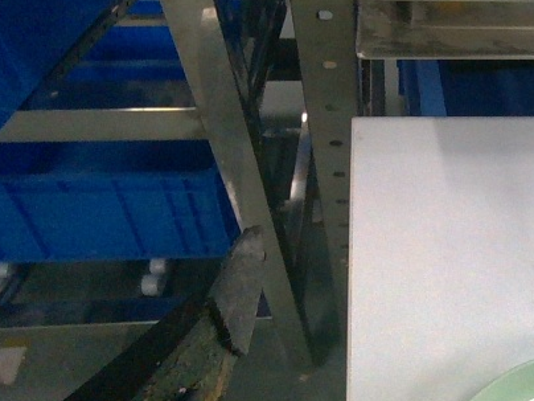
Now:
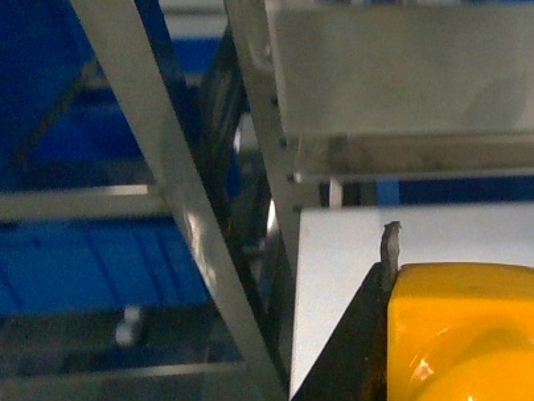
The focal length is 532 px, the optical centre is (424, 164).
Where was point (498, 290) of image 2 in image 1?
moved
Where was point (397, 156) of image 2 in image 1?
[466, 39]
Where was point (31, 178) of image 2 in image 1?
[63, 96]
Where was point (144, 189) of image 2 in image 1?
[181, 112]
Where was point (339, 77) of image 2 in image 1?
out of view
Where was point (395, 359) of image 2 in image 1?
moved
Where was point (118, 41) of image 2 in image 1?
out of view
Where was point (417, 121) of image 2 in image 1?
out of view
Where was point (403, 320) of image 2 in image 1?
moved
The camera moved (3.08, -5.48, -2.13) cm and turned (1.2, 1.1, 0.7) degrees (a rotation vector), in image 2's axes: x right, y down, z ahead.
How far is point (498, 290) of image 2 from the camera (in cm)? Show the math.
Match in image 1: it moved, so can't triangulate
Depth by eye ≈ 7.8 cm
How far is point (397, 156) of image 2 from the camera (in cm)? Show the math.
Match in image 1: (466, 39)
Lens distortion: small
Without the rotation = (466, 39) rotated by (-1.2, -1.1, -0.7) degrees = (454, 50)
Disparity in y = 50 − 156 = -106 px
Pixels from centre = 50 − 164 = -114 px
Depth = (focal length × move down − pixels from centre × move ahead) / disparity = (532 × (-5.48) − (-114) × (-2.13)) / (-106) = (-2915.36 − 242.82) / (-106) = -3158.18 / (-106) = 29.8 cm
